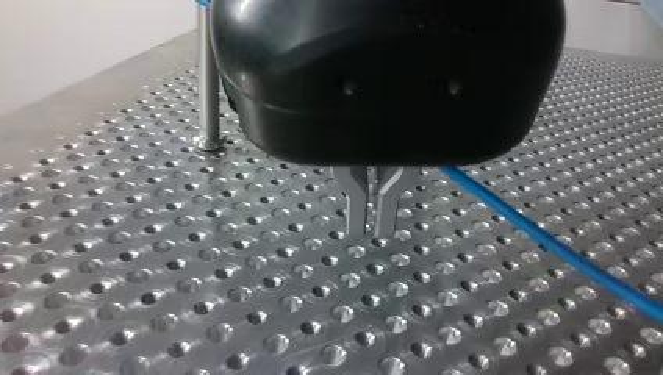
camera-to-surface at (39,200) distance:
22.2 centimetres
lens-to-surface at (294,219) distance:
23.0 centimetres
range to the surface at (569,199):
27.7 centimetres
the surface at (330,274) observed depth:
19.8 centimetres
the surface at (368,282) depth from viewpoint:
19.7 centimetres
